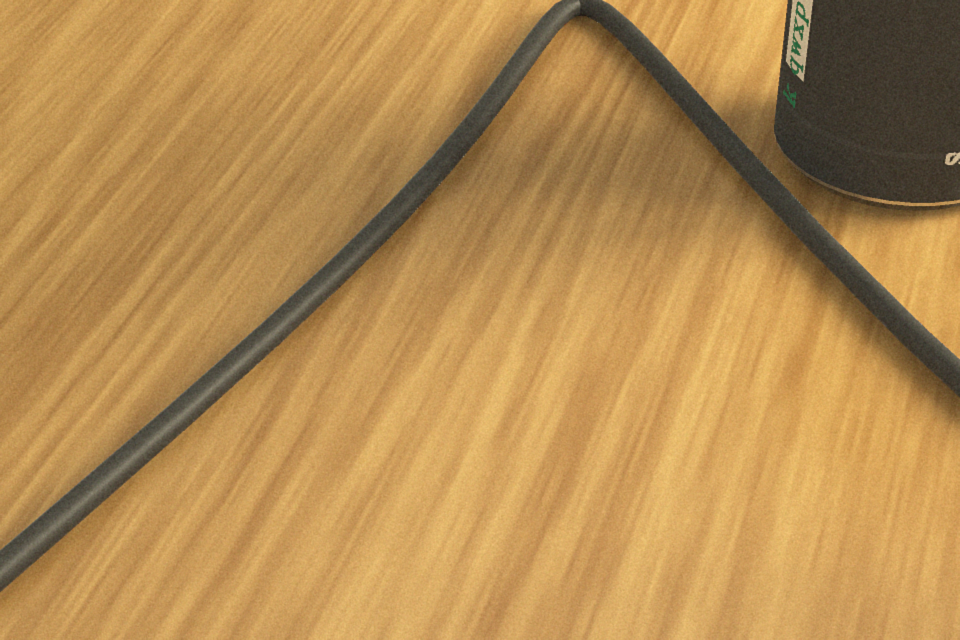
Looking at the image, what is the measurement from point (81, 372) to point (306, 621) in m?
0.098

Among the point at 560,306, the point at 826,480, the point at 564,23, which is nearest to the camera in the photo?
the point at 826,480

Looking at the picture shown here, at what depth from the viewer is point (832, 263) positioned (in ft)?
1.697

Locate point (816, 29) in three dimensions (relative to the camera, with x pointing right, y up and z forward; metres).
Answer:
(0.084, 0.072, 0.528)

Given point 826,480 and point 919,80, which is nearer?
point 826,480

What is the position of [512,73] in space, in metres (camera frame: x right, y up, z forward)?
(0.009, 0.068, 0.588)

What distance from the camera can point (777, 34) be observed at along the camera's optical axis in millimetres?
621

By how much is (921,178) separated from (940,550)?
0.127 meters

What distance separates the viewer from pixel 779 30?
0.623 m

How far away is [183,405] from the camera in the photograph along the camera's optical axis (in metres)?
0.466

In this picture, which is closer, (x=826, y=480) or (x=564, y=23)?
(x=826, y=480)

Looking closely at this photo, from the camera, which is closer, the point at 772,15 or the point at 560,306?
the point at 560,306

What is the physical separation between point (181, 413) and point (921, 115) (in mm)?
197

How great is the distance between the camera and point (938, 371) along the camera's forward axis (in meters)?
0.484

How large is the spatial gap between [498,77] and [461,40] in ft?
0.113

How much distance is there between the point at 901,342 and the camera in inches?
19.52

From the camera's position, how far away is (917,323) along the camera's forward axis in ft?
1.622

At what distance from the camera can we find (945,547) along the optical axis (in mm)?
441

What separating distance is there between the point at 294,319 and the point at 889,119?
15.6cm

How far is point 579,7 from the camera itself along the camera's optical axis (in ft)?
2.049

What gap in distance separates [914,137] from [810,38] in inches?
1.41

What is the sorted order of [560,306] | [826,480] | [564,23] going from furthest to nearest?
[564,23] → [560,306] → [826,480]

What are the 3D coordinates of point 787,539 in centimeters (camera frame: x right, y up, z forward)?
(6.4, -4.6, 44.2)
